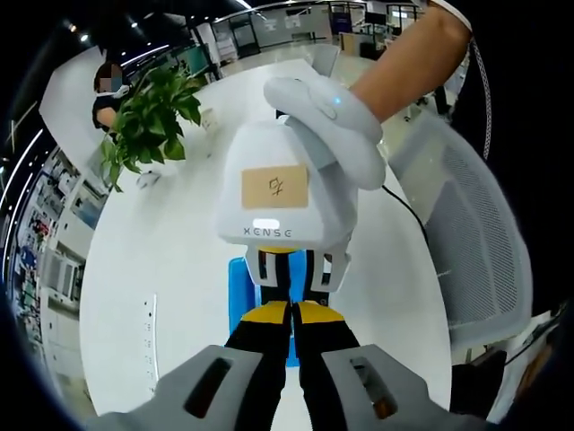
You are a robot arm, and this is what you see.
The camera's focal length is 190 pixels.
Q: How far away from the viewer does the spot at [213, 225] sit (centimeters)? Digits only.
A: 39.4
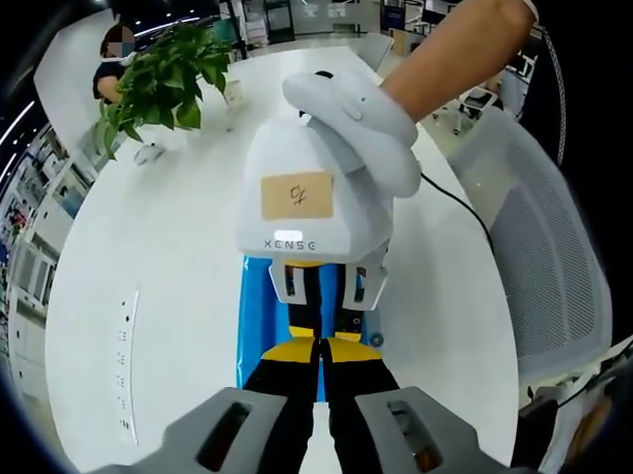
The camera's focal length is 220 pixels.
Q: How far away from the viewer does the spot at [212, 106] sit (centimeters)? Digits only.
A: 62.0
